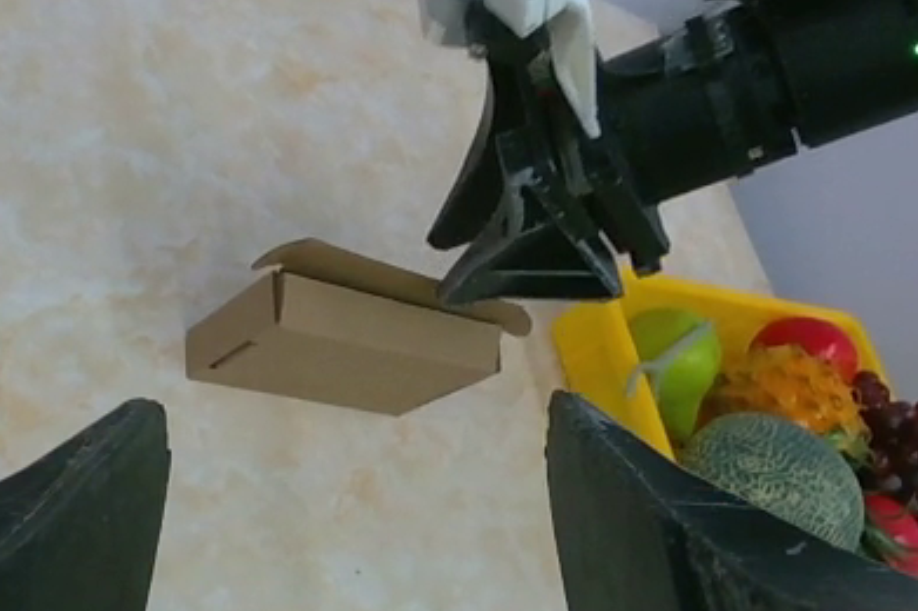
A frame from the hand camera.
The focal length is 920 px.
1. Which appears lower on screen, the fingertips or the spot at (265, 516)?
the spot at (265, 516)
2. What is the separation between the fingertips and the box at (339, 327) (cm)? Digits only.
25
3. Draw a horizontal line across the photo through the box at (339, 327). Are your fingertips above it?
no
